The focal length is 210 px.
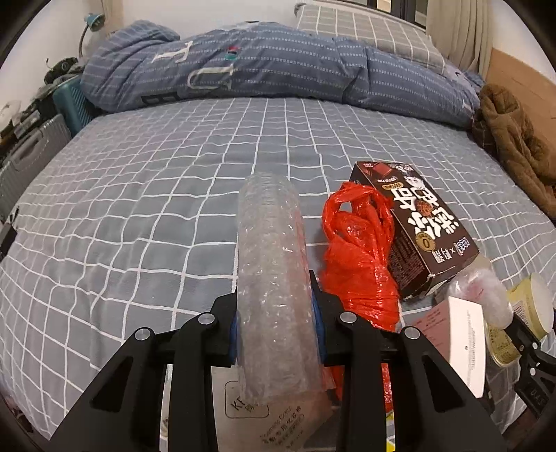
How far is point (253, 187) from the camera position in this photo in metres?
0.129

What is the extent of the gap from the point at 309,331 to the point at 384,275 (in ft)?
0.253

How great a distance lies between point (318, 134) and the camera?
0.389m

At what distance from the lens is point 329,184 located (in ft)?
0.884

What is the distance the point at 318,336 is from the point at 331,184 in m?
0.228

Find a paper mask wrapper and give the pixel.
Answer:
[275, 421]

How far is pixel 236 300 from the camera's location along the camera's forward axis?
0.090 meters

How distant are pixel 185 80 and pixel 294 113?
0.371m

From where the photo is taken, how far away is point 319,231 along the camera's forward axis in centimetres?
21.6

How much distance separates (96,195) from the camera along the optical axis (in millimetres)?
253

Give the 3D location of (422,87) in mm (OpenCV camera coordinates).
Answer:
(478, -460, 458)

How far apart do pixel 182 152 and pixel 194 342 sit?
0.348m

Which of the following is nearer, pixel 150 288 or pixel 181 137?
pixel 150 288

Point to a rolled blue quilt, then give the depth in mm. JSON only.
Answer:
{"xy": [261, 66], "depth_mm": 468}

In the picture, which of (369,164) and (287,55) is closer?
(369,164)

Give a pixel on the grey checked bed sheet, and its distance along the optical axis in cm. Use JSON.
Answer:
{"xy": [139, 209], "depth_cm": 23.0}

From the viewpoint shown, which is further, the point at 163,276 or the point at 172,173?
the point at 172,173

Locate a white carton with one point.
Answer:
(466, 344)

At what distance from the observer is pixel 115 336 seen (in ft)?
0.427

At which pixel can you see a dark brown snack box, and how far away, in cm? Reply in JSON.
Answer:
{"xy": [414, 226], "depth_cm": 15.8}

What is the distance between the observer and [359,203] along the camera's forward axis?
0.516 ft

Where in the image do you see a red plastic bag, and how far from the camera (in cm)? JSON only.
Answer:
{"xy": [358, 254], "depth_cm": 13.4}

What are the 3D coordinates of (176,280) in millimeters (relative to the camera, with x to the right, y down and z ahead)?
(-89, 46, 173)
